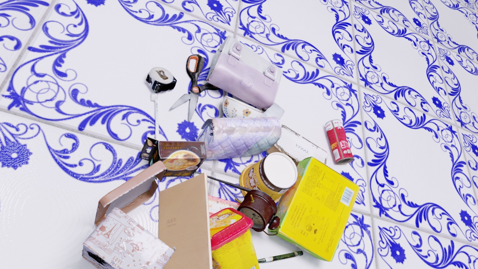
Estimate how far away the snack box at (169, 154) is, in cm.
76.7
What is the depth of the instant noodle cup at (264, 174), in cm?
84.9
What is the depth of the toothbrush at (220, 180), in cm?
81.7
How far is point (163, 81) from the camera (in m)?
0.875
